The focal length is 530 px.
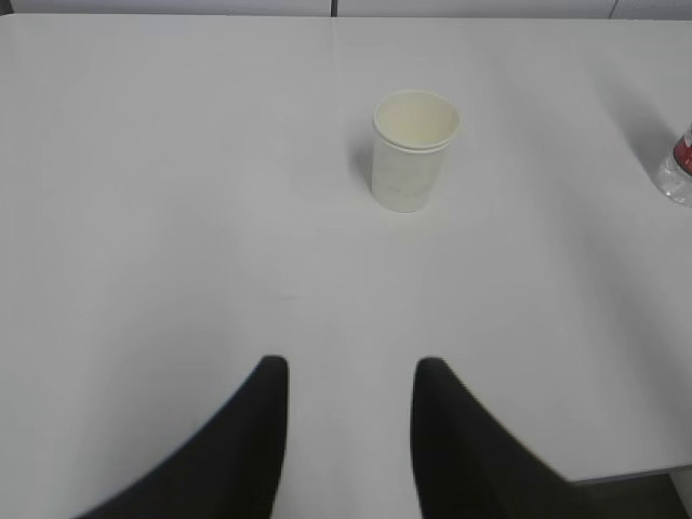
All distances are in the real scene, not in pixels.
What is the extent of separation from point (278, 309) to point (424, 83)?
334 mm

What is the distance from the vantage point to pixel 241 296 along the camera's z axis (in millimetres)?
405

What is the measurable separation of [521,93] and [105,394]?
50.7 cm

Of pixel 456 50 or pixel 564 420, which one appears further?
pixel 456 50

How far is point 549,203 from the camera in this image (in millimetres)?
491

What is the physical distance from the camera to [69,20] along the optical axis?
0.63 meters

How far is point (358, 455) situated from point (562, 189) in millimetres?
317

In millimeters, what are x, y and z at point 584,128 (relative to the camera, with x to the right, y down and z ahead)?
(252, -120, 566)

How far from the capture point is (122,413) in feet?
1.12

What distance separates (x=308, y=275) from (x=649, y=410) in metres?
0.26

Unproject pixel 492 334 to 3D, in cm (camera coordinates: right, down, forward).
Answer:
(10.9, 6.9, 39.8)

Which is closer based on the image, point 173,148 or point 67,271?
point 67,271

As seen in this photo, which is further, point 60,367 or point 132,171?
point 132,171

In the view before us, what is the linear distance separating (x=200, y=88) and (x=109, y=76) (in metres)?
0.10

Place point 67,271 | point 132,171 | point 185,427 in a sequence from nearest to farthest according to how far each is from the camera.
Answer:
point 185,427 < point 67,271 < point 132,171

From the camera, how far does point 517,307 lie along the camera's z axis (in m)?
0.41

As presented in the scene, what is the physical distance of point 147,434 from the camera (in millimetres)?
336

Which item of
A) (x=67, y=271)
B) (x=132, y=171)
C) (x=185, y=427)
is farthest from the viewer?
(x=132, y=171)

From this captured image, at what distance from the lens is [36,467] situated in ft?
1.05

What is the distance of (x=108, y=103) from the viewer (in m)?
0.54

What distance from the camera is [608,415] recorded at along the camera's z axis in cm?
36.4

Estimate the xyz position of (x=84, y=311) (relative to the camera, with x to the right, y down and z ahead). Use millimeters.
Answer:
(-189, 51, 388)

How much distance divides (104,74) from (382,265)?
1.223ft
